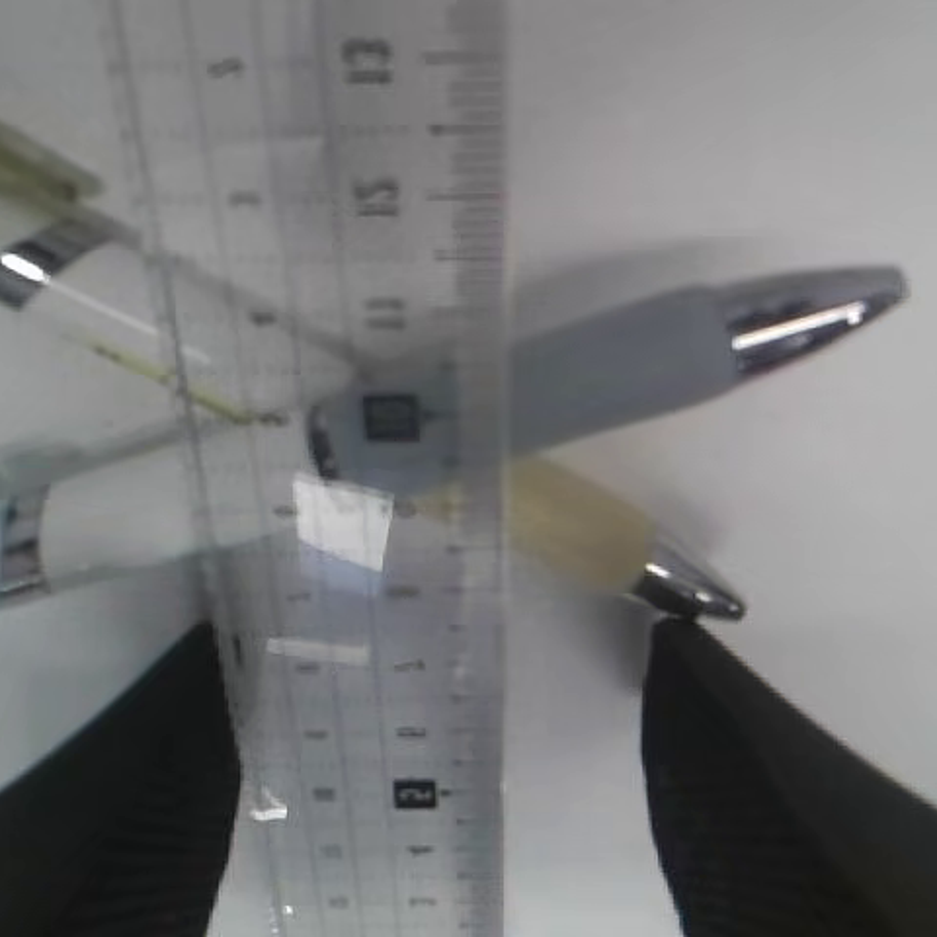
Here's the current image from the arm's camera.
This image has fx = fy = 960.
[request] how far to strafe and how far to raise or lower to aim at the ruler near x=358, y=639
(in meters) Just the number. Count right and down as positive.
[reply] (-0.009, -0.016)
